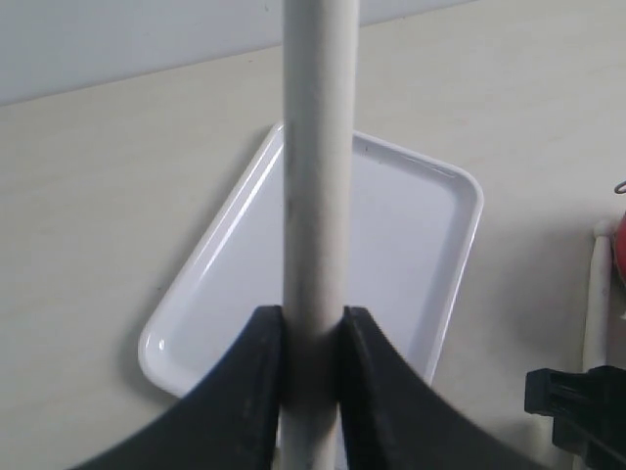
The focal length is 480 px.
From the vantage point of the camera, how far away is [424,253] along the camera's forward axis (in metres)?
0.390

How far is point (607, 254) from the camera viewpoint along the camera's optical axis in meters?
0.386

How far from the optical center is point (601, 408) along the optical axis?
0.253 meters

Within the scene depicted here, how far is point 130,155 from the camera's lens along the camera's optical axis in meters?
0.431

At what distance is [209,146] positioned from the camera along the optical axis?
0.439 meters

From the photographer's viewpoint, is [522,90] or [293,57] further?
[522,90]

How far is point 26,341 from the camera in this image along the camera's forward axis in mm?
344

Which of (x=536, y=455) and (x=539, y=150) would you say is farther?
(x=539, y=150)

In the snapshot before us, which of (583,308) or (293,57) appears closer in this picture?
(293,57)

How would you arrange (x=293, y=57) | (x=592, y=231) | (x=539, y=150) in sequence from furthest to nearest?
(x=539, y=150), (x=592, y=231), (x=293, y=57)

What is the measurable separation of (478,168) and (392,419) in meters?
0.398

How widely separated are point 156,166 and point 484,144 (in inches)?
11.84

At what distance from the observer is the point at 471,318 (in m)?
0.363

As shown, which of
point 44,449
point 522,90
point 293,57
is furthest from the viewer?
point 522,90

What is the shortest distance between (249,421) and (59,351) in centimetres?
32.7

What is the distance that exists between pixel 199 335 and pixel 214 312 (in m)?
0.019

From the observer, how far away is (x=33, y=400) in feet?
1.066

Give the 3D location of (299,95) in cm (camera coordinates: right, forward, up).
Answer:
(-0.2, 8.4, 2.0)

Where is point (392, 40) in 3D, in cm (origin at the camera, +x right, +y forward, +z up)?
(8.9, 52.3, 18.6)

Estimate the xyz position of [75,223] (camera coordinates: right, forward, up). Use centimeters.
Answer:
(-19.1, 39.4, -0.9)

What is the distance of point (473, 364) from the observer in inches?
13.63

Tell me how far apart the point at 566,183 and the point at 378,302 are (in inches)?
8.26

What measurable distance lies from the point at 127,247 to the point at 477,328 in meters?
0.277
